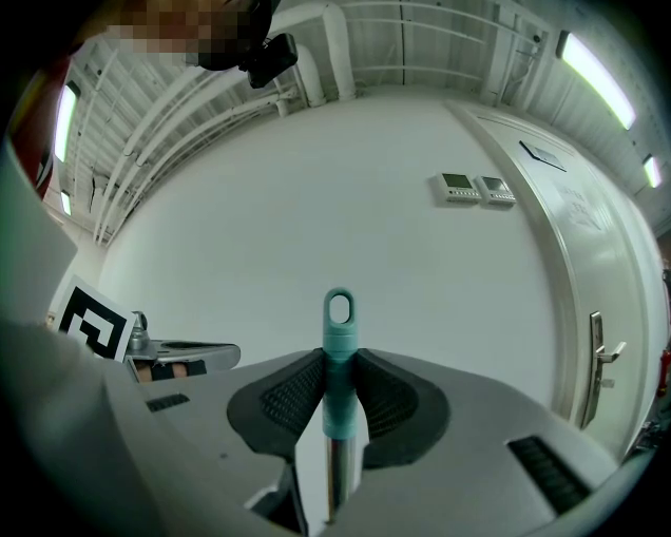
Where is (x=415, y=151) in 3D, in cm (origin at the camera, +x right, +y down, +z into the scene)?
(22.6, -33.6, 36.6)

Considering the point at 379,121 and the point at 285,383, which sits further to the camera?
the point at 379,121

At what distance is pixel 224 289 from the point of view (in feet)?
1.093

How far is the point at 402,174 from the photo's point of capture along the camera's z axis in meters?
0.341

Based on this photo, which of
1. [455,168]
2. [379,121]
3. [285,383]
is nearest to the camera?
[285,383]

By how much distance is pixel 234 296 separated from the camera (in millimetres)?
318

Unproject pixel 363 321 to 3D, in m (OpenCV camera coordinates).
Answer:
(0.045, 0.085, 0.247)

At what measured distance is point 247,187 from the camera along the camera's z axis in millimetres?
460

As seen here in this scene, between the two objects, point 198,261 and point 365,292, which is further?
point 198,261

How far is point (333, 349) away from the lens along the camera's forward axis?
0.098 metres

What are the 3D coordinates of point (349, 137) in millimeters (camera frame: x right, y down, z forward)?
(46, -440, 446)

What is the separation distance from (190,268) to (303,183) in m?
0.429

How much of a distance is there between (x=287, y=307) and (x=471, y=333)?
12.60 inches

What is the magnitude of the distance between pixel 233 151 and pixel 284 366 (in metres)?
1.007

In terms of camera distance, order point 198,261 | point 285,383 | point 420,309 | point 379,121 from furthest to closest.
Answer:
1. point 379,121
2. point 198,261
3. point 420,309
4. point 285,383

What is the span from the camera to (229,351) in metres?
0.150

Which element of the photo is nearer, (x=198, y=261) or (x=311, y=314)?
(x=311, y=314)

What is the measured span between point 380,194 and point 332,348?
33.4cm

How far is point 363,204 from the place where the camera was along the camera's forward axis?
0.329 meters

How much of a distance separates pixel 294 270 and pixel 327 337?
222 millimetres

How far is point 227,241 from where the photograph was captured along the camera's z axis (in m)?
0.388

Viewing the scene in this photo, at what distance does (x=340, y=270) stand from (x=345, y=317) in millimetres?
83

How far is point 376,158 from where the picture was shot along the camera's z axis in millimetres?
379
